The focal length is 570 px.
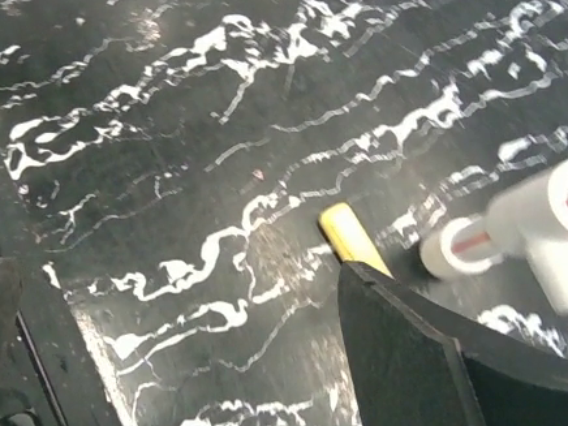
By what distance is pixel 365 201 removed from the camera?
0.419 m

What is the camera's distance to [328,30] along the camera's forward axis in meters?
0.447

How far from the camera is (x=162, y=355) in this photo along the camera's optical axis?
0.378 metres

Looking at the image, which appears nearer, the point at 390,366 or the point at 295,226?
the point at 390,366

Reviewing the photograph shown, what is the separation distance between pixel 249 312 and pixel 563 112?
280 millimetres

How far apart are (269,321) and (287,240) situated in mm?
58

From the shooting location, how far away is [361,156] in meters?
0.427

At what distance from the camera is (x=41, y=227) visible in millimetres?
387

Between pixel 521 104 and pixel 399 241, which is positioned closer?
pixel 399 241

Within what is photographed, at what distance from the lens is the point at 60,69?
414mm

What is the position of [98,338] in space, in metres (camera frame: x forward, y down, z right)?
(0.375, 0.086, -0.128)

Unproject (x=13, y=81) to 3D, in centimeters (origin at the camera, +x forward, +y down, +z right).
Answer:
(40.8, -10.1, -20.7)

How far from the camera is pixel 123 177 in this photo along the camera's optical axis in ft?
1.318

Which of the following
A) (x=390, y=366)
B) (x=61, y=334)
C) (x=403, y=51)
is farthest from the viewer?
(x=403, y=51)

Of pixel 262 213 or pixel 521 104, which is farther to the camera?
pixel 521 104

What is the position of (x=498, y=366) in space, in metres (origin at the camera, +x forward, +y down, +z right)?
(0.082, 0.021, 0.029)

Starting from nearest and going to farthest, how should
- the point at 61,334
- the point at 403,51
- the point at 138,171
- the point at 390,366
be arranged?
1. the point at 390,366
2. the point at 61,334
3. the point at 138,171
4. the point at 403,51

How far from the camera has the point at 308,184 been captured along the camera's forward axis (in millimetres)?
417

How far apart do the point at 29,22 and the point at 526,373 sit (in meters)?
0.447

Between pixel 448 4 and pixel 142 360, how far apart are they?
35.8 cm

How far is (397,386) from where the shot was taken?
109mm

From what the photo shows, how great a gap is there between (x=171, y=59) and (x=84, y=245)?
157mm

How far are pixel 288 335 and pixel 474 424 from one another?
316 millimetres
